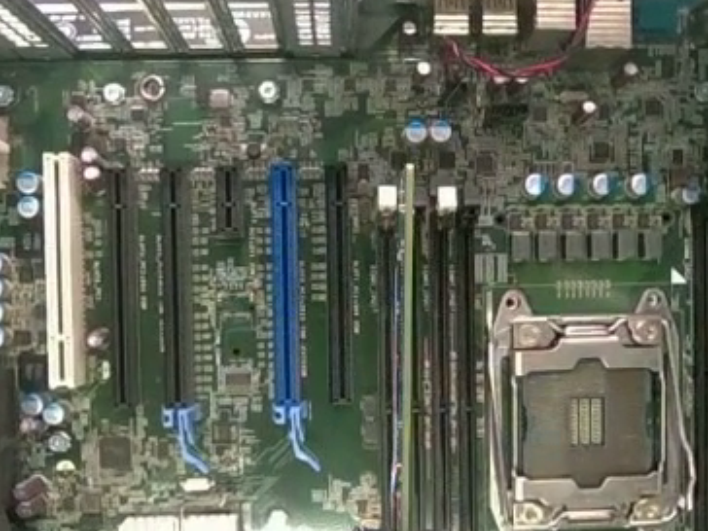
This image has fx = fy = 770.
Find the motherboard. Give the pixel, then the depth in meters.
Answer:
(238, 421), 0.293m
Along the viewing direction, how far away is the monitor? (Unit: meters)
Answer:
Not in the image.
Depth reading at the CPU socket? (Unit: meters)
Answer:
0.294m.
